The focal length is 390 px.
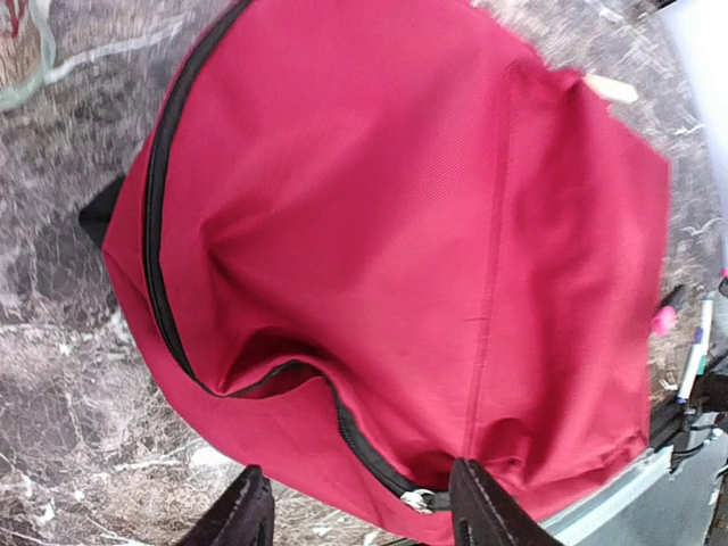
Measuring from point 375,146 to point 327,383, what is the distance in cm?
10.9

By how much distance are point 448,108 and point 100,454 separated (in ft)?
0.963

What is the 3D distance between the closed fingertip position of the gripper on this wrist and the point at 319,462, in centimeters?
11.0

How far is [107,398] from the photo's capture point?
20.7 centimetres

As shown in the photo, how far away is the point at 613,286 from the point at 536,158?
0.262ft

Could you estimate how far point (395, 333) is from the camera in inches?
6.61

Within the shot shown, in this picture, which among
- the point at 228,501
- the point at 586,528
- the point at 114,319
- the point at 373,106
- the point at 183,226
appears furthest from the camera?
the point at 586,528

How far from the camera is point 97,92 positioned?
210 millimetres

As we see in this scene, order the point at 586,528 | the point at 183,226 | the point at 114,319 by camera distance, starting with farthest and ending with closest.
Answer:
the point at 586,528
the point at 114,319
the point at 183,226

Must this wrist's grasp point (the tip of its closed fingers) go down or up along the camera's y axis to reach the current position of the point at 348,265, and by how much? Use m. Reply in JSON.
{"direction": "up", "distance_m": 0.058}

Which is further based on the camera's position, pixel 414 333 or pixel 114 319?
pixel 114 319

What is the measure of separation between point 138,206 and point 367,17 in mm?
141

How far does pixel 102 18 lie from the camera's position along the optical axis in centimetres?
20.9

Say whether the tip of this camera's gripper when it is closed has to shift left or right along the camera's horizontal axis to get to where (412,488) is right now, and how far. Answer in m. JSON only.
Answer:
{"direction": "right", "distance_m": 0.025}

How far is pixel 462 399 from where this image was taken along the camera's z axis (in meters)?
0.178

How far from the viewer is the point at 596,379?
0.538 ft

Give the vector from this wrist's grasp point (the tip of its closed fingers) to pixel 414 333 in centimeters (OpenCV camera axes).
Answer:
(2.4, -2.8, 7.8)

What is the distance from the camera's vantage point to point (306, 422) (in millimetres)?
187

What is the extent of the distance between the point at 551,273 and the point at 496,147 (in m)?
0.071

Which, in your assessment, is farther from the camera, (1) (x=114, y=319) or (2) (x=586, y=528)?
(2) (x=586, y=528)

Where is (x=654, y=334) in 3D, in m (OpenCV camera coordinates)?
(0.372, 0.075, 0.380)

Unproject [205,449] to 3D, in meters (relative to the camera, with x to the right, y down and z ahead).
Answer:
(-0.097, 0.114, 0.225)

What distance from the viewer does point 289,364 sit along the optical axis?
16.8cm

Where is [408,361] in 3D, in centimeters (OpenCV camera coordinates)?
(2.4, 3.8, 17.0)

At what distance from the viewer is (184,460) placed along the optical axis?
0.220 metres

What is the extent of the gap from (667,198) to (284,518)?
376mm

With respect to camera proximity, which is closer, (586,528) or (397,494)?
(397,494)
